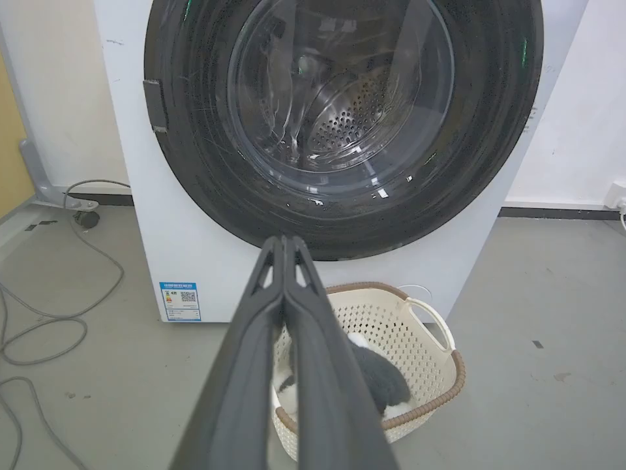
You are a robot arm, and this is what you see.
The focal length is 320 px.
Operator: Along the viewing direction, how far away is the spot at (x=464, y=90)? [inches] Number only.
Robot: 16.8
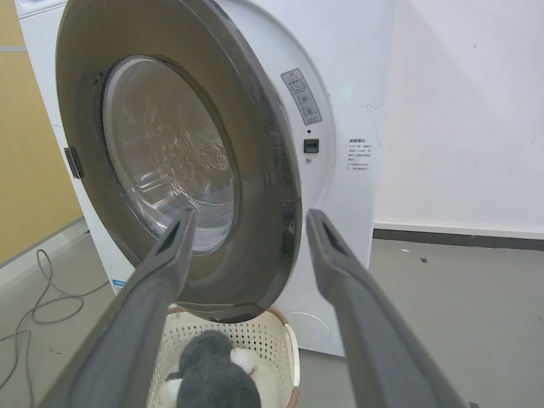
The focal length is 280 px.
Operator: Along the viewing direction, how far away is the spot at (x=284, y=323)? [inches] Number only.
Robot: 20.7
